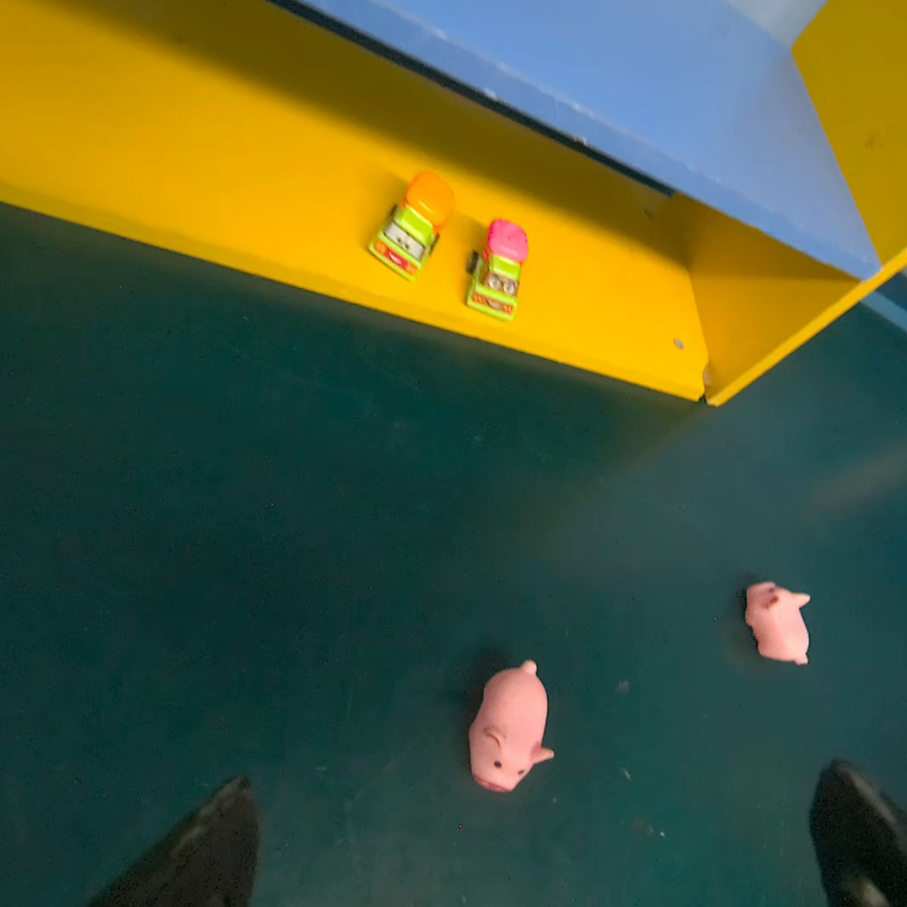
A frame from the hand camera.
Toward the figurine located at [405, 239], does the pink pig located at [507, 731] need to move up or down in the image? up
Would a 6 centimeters gap between the fingers be wide enough for the pink pig? yes
